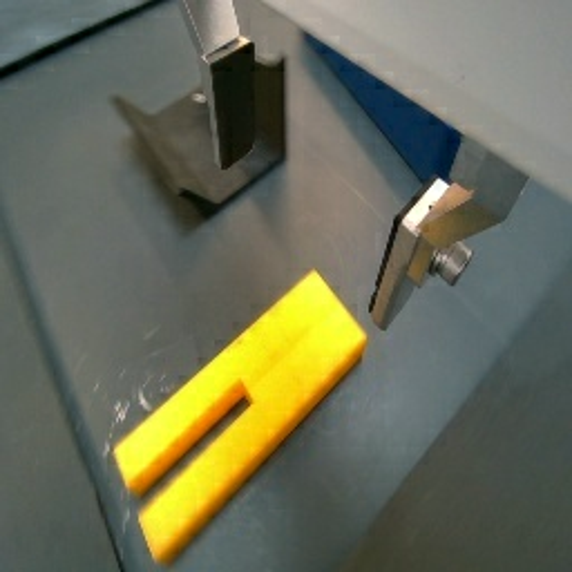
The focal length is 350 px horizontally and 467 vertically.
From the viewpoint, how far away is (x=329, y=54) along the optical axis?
14.83 inches

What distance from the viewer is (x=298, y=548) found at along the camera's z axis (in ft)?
0.622

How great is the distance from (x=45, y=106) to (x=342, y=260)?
33.8cm

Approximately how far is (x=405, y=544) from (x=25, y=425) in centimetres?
21.0

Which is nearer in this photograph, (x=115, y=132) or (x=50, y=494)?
(x=50, y=494)

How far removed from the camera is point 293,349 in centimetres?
21.9

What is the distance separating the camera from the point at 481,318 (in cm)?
24.7

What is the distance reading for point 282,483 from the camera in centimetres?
20.4

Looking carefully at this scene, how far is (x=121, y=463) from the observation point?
0.191m

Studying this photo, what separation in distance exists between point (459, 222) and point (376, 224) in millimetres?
196

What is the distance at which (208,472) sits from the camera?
189 millimetres

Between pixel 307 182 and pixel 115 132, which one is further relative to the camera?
pixel 115 132

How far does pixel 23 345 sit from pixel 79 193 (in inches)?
4.90

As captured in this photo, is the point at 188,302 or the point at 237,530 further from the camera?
the point at 188,302

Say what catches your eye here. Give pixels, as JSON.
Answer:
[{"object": "dark fixture", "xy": [213, 124]}]

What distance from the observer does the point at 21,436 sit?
0.192 meters

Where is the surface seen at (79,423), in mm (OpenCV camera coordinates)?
(-128, 65, 222)

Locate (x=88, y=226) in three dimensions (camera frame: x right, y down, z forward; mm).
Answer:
(-161, -39, 294)
